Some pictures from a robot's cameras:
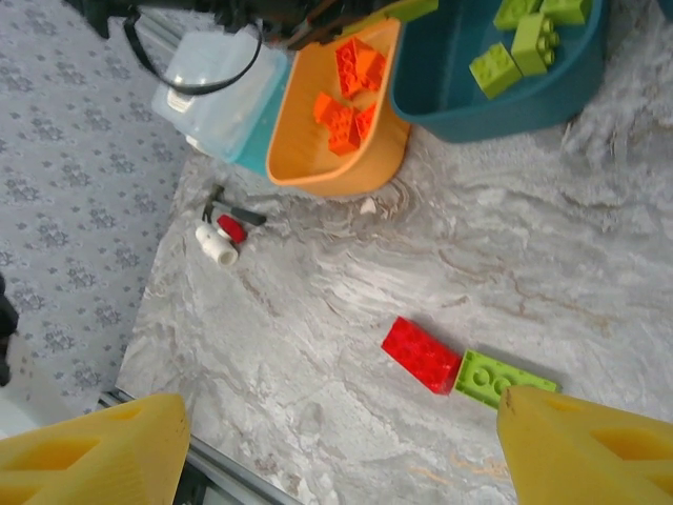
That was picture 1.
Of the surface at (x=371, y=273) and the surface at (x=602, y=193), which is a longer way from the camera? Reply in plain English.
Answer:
the surface at (x=371, y=273)
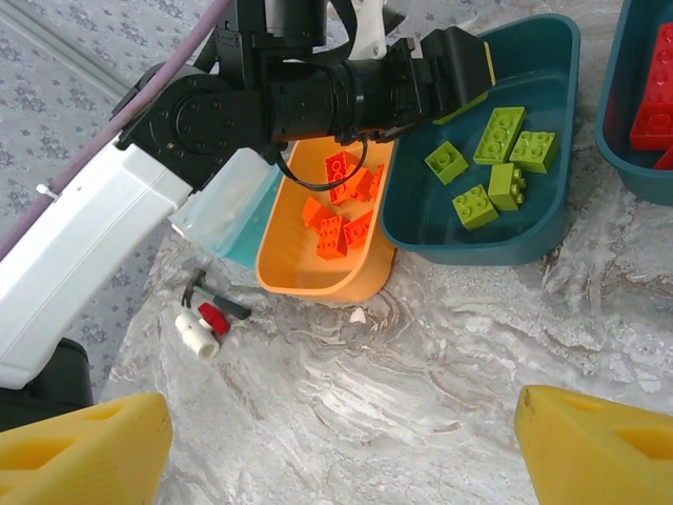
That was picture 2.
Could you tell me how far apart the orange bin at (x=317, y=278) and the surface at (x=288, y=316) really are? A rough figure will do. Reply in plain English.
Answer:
Estimated: 60 mm.
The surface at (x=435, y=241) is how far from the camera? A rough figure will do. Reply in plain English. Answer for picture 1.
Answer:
I'd say 361 mm.
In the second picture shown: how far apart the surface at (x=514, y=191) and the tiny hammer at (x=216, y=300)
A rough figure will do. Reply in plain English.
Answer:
Close to 427 mm.
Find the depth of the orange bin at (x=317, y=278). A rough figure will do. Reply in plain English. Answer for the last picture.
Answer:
I'd say 506 mm.
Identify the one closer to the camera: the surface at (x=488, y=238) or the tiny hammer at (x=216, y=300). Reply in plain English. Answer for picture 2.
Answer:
The surface at (x=488, y=238) is nearer.
